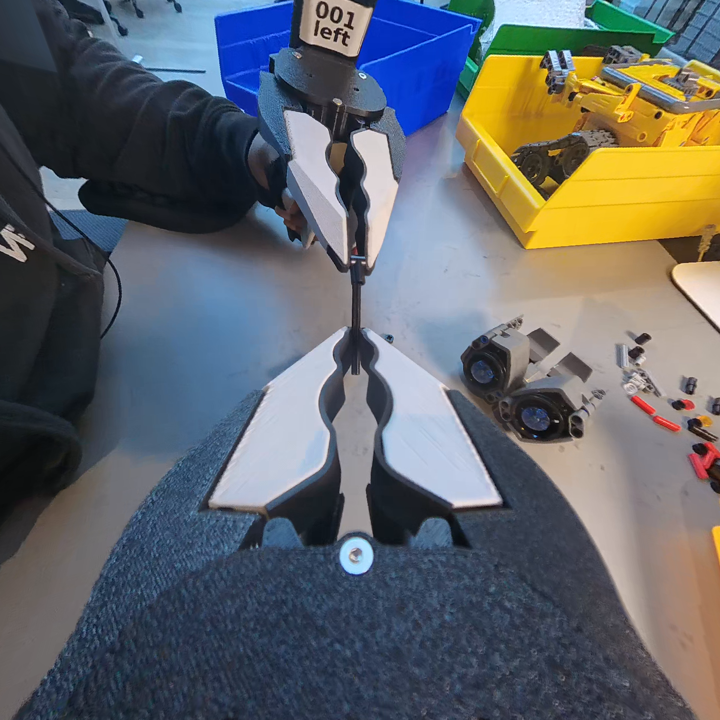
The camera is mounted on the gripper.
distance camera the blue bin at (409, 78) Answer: 35.7 cm.
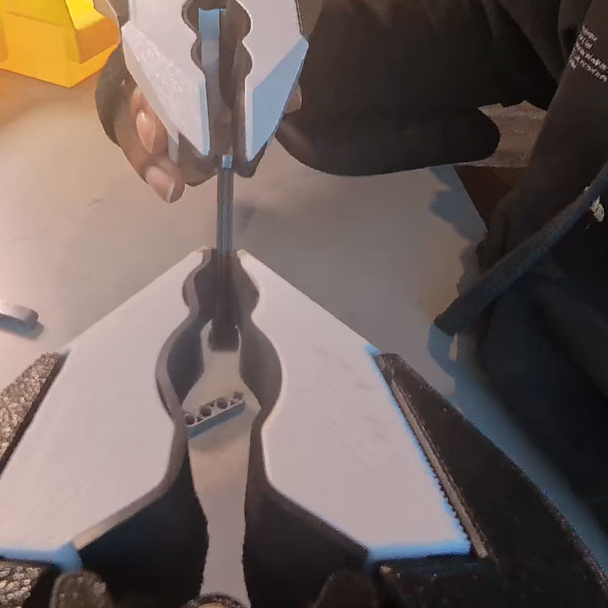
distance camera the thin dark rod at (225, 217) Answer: 15.0 cm.
